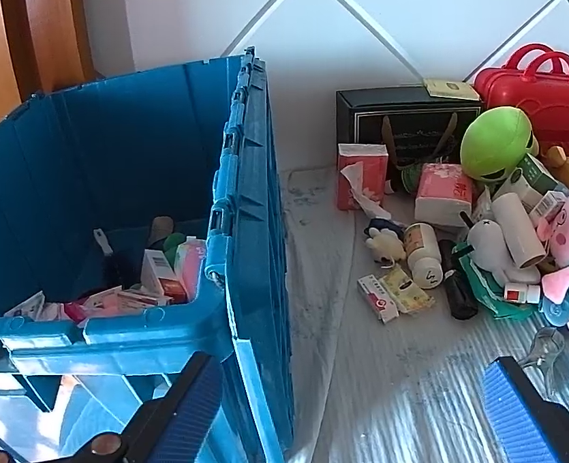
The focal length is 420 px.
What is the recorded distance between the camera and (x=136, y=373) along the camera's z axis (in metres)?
0.20

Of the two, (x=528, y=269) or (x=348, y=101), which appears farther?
(x=348, y=101)

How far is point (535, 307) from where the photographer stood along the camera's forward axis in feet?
1.63

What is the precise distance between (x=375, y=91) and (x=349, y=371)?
54.3cm

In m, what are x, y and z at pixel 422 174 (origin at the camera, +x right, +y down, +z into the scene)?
(0.228, -0.096, 0.670)

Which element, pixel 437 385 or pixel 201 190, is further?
pixel 201 190

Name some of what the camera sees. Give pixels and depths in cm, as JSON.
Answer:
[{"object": "blue crate", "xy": [253, 224], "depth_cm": 24.7}, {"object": "green plush", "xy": [498, 142], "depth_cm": 56.4}, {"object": "white bottle", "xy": [423, 251], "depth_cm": 58.5}]

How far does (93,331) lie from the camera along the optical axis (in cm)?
18.4

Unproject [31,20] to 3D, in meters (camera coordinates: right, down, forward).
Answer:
(-0.470, -0.375, 0.581)

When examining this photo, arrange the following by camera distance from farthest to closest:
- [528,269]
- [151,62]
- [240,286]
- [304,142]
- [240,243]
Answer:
[304,142], [151,62], [528,269], [240,243], [240,286]

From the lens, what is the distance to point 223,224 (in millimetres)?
224

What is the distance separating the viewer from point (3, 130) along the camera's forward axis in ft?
1.67

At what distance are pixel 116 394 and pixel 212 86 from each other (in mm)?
545

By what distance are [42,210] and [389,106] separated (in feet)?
2.05

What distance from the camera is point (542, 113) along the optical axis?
0.69 metres

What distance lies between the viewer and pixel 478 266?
528 mm

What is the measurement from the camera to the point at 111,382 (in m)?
0.23

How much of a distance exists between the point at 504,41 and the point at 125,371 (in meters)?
0.94
